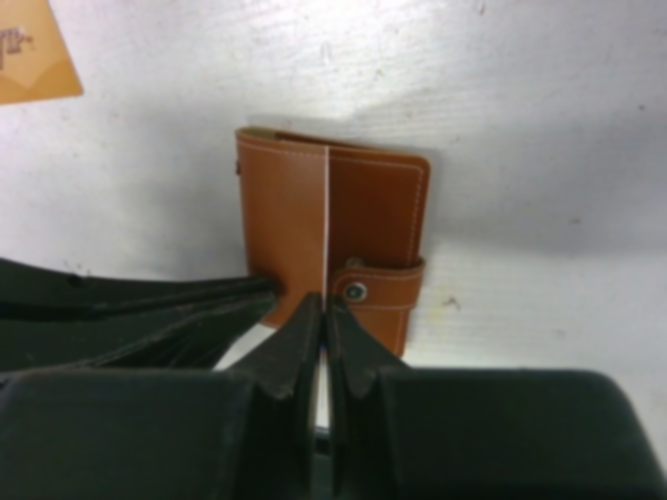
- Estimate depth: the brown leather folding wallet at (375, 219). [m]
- about 0.166 metres
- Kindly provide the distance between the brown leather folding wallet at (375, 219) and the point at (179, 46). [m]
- about 0.107 metres
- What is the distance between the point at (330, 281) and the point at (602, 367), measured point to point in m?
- about 0.123 metres
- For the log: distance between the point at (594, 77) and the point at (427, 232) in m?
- about 0.077 metres
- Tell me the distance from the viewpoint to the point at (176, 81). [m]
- about 0.176 metres
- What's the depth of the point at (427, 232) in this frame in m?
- about 0.171 metres
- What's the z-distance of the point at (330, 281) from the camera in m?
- about 0.180 metres
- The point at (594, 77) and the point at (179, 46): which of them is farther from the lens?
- the point at (179, 46)
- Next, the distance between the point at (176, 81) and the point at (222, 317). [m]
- about 0.104 metres
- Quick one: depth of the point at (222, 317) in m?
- about 0.176 metres
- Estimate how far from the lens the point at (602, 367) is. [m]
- about 0.174 metres
